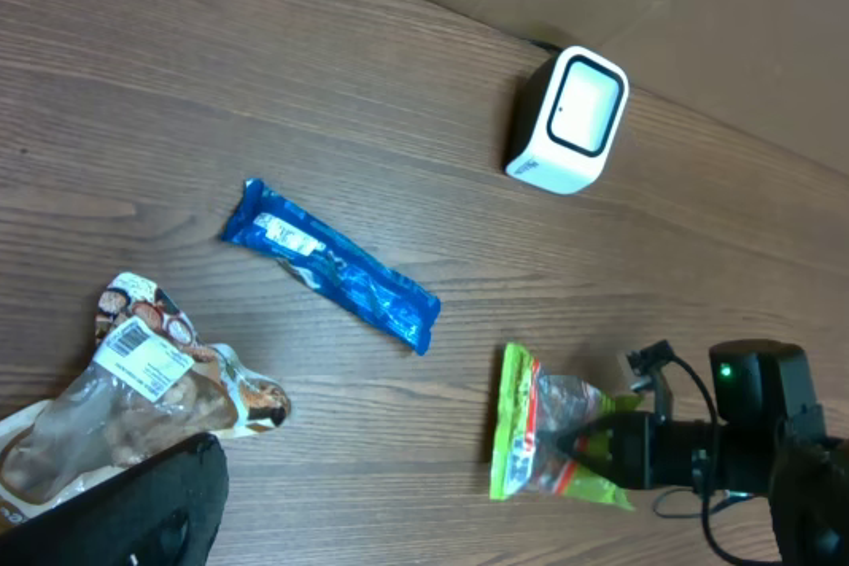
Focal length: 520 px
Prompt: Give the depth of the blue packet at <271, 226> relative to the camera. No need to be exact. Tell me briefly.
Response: Somewhere near 400 millimetres.

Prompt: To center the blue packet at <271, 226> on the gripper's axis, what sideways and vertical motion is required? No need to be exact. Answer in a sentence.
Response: Move the gripper 171 millimetres left and 66 millimetres down.

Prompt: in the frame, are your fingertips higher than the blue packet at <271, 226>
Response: No.

